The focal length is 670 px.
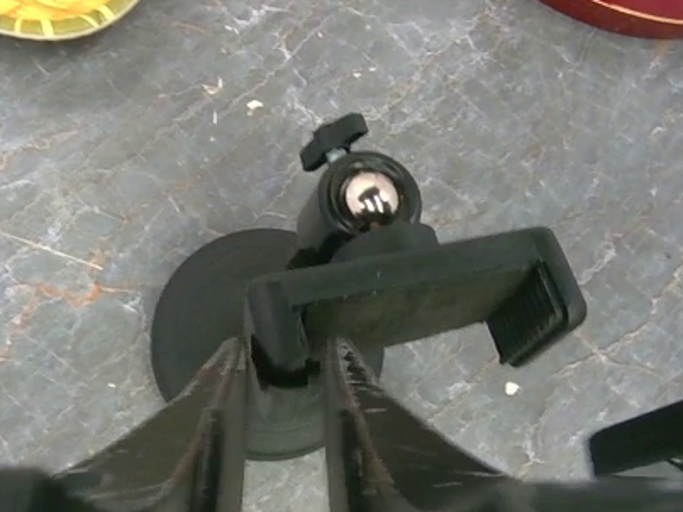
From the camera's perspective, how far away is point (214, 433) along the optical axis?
95 millimetres

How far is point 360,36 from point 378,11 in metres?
0.023

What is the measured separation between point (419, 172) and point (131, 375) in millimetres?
189

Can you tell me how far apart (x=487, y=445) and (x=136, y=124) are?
0.244 metres

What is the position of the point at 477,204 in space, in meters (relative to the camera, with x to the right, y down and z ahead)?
(0.075, -0.029, 0.376)

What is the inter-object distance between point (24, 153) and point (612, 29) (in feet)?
1.193

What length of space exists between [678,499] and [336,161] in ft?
0.462

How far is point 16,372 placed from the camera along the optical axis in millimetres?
292

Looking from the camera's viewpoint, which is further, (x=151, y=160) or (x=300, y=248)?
(x=151, y=160)

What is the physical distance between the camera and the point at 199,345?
0.299 meters

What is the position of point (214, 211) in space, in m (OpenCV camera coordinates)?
(-0.066, -0.023, 0.339)

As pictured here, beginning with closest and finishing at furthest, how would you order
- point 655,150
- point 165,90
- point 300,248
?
point 300,248, point 165,90, point 655,150

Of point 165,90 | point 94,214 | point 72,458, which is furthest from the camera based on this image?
point 165,90

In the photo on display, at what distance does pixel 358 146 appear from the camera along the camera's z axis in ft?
1.216

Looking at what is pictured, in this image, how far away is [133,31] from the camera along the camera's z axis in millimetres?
362

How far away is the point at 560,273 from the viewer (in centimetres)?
15.4

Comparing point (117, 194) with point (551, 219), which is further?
point (551, 219)

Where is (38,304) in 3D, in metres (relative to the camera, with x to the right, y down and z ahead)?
(-0.144, 0.023, 0.304)

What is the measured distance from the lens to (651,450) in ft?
0.512

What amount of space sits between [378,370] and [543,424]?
0.091 m

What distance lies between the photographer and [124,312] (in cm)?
31.2

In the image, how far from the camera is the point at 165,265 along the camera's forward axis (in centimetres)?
32.4

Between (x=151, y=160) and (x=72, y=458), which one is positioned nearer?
(x=72, y=458)
